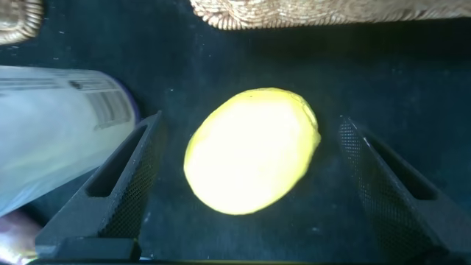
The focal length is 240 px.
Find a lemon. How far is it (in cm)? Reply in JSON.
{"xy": [251, 149], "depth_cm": 11.8}
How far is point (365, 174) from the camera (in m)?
0.10
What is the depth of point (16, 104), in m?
0.09
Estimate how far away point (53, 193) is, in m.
0.20
